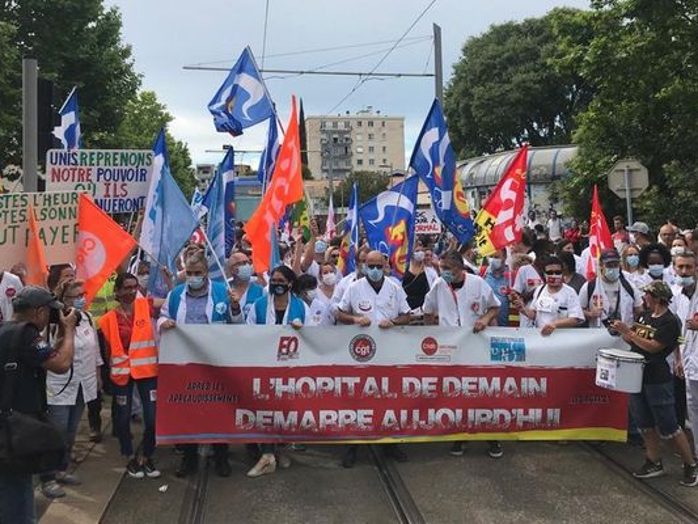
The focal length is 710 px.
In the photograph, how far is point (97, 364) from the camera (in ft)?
20.3

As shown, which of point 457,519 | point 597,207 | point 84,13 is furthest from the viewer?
point 84,13

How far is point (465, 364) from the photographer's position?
6425mm

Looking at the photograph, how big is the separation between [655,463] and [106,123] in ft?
75.5

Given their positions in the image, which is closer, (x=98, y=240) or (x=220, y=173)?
(x=98, y=240)

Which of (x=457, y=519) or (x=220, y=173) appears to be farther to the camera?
(x=220, y=173)

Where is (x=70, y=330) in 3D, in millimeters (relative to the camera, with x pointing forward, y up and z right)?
(4225, -411, -1669)

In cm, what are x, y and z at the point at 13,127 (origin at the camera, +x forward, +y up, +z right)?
(1902, 362, -904)

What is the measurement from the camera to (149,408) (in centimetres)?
604

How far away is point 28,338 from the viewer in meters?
3.86

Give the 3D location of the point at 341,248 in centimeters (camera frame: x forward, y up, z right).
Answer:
(1106, 21, -12)

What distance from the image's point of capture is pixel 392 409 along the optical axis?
6340 millimetres

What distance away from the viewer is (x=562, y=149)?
34984 mm

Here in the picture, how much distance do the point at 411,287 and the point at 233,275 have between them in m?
2.39

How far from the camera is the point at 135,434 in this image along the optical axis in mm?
7325

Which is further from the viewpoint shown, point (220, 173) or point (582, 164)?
point (582, 164)

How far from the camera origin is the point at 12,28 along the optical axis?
1826 cm

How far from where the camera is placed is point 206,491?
226 inches

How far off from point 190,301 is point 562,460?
3624mm

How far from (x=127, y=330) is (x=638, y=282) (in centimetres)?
542

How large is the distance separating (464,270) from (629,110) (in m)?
15.1

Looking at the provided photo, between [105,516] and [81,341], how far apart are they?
1.51m

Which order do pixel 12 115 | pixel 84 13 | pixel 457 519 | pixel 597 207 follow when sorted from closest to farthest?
pixel 457 519 → pixel 597 207 → pixel 12 115 → pixel 84 13
